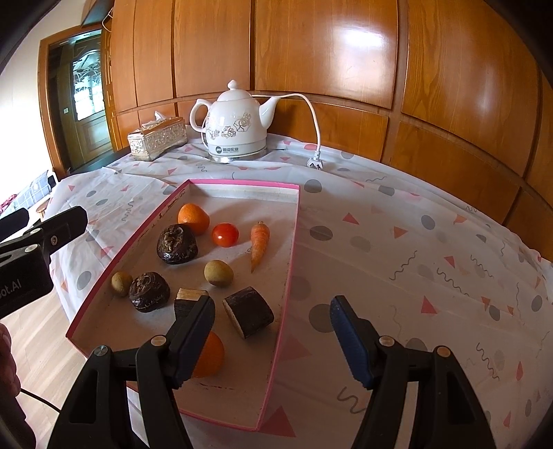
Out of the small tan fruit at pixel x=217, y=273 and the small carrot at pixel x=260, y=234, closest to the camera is the small tan fruit.
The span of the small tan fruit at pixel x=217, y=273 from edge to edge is 1.1 inches.
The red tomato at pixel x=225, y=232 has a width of 1.2 inches.
